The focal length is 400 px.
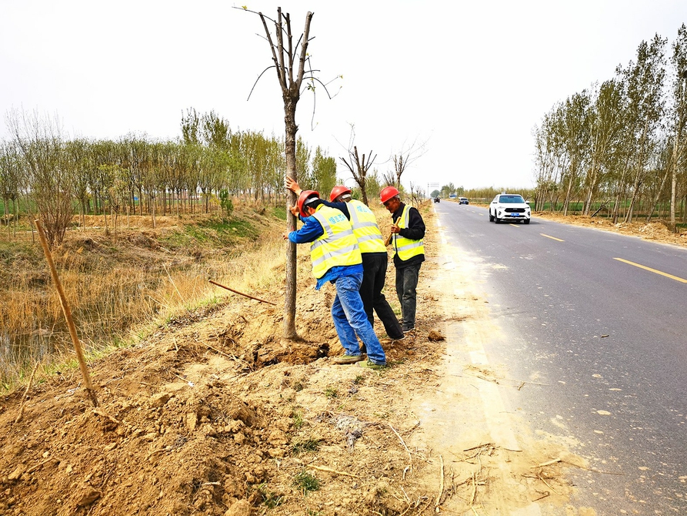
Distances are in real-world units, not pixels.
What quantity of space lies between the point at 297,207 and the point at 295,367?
1741mm

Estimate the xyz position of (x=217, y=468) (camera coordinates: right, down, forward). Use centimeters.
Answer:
(-78, 130, 247)

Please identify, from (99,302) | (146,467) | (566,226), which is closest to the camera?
(146,467)

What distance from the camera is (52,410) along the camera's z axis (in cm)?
340

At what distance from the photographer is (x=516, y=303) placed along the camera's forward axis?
6547 millimetres

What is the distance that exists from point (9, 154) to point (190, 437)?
18.2m

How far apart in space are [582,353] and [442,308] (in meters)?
2.16

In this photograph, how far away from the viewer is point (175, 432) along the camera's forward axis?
278 cm

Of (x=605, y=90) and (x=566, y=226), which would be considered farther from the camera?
(x=605, y=90)

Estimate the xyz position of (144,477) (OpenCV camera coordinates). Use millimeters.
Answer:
(-1181, 1298, 2375)

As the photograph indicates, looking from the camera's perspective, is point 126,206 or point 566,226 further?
point 126,206

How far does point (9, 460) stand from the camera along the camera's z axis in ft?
8.59

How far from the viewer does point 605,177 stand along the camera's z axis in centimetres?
3453

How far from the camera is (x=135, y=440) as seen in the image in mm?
2691

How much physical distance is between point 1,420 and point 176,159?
24.0 meters

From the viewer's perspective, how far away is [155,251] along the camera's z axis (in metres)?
18.8

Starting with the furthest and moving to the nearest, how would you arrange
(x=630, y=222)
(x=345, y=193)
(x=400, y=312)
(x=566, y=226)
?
(x=630, y=222)
(x=566, y=226)
(x=400, y=312)
(x=345, y=193)

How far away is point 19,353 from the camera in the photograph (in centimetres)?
735

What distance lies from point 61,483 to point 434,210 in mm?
40987

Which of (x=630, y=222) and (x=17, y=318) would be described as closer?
(x=17, y=318)

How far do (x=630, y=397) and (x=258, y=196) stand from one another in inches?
1438

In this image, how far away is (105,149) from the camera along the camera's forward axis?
21.9 meters

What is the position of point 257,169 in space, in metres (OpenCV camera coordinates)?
(-7.83, -8.07, 36.41)
